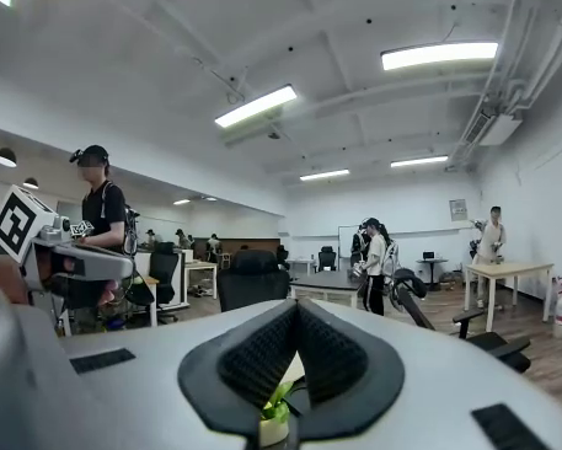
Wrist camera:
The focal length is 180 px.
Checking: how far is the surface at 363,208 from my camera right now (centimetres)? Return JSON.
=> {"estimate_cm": 509}
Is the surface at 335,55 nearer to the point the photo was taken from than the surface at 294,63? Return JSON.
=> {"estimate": true}
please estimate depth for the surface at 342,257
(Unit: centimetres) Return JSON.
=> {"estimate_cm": 526}
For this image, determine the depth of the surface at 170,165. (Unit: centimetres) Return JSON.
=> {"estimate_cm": 305}
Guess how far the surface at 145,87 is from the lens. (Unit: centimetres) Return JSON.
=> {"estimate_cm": 236}
